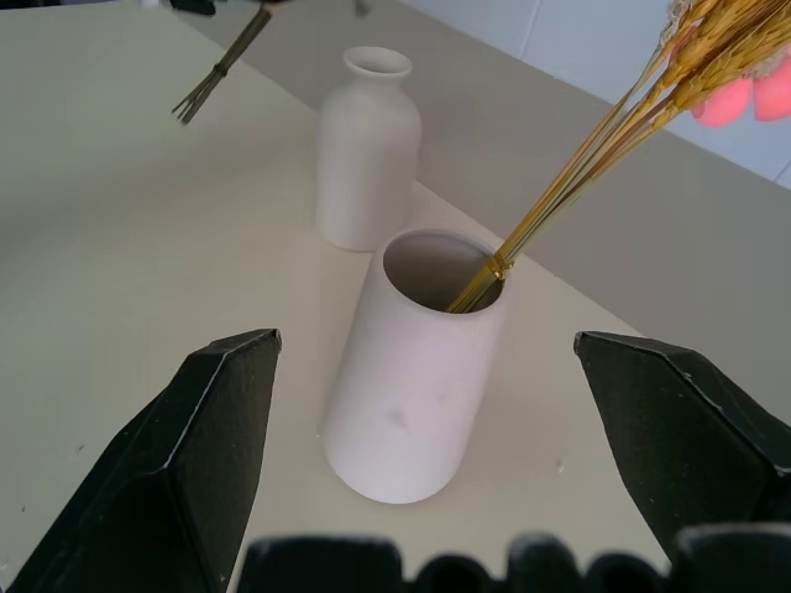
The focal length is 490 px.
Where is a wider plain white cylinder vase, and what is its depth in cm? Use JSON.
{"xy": [413, 373], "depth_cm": 19.5}
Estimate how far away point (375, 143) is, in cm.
33.4
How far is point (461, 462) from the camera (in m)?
0.264
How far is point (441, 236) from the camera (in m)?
0.214
